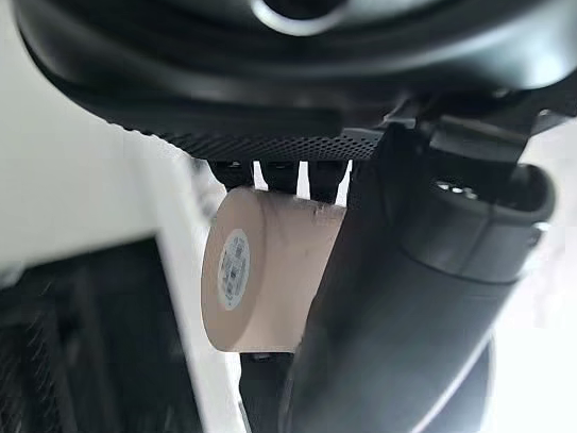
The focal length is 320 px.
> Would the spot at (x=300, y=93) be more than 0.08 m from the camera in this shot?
no
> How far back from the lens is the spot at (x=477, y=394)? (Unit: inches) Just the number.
2.7
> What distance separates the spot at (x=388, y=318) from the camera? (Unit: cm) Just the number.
6.1
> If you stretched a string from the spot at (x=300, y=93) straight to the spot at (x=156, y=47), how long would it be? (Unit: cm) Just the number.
2.2
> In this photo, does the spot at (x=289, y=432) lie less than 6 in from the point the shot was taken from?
yes
